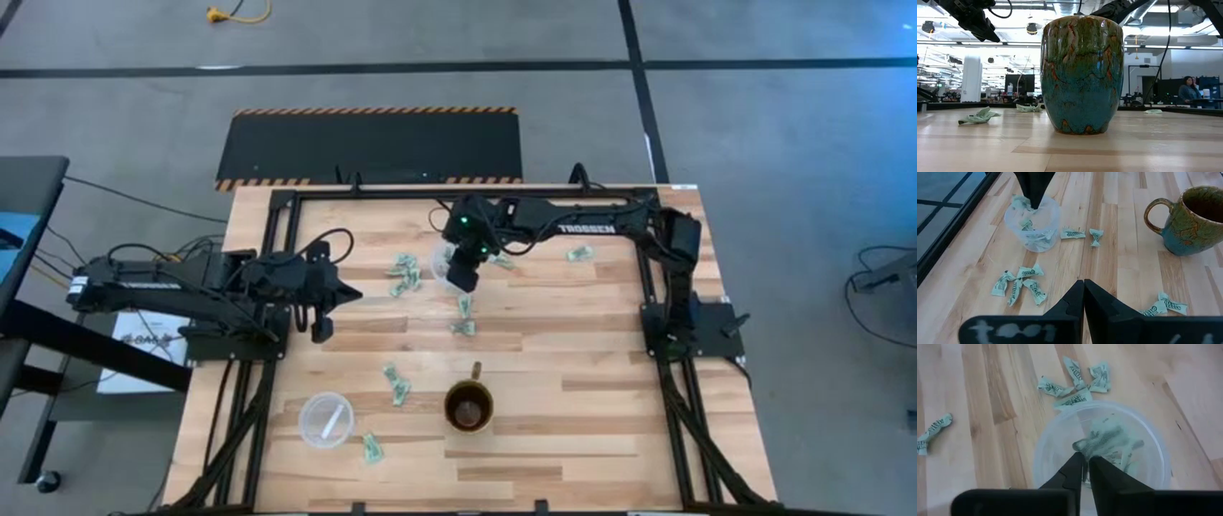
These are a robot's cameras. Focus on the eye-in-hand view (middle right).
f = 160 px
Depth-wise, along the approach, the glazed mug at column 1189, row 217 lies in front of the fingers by 164 mm.
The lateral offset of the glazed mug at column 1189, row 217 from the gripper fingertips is 184 mm to the right.
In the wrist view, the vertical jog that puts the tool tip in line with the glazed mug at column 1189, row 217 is 34 mm up.
